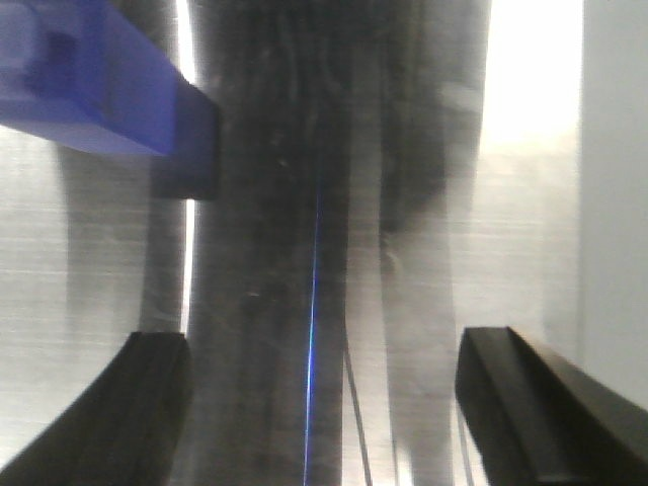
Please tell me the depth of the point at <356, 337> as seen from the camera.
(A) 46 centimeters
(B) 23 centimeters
B

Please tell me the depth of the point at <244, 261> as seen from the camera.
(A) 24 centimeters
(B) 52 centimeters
A

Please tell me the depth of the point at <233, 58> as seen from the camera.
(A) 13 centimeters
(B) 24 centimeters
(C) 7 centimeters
B

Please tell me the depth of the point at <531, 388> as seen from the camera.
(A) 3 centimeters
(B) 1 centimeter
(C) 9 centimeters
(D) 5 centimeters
C

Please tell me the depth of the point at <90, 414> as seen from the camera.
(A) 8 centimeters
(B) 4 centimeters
A

